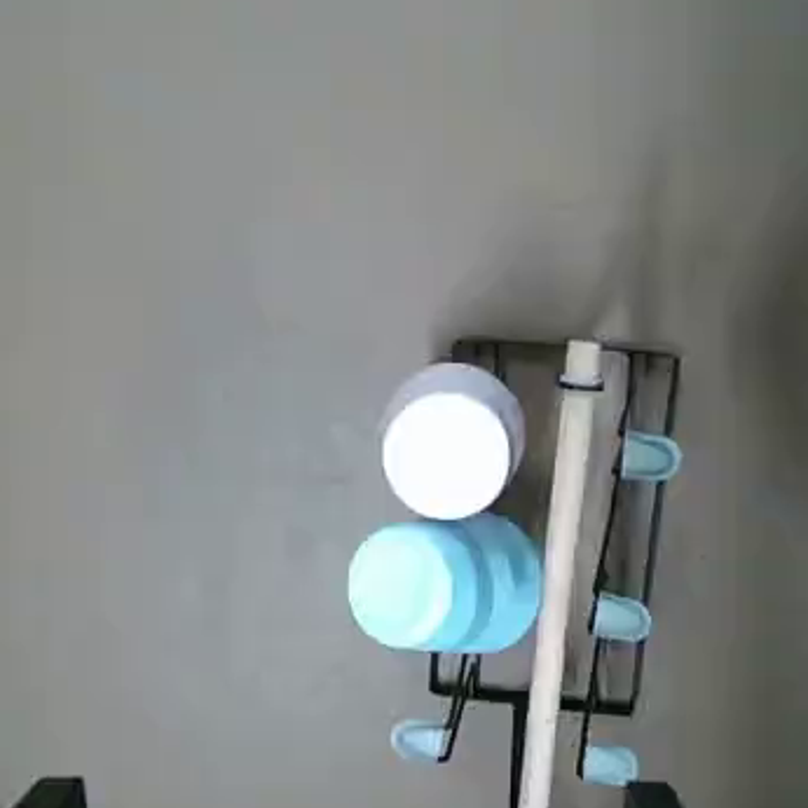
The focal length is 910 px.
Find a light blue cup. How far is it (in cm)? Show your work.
Pixel: (434, 584)
Opposite edges: (444, 523), (444, 649)
Size in pixels = 649 − 523 = 126 px
Actual size ≈ 5.9 cm
Distance = focal length × actual size / size in pixels = 910 × 5.9 / 126 = 42.6 cm
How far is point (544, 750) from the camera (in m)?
0.402
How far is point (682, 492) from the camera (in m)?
0.551
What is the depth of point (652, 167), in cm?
51.6
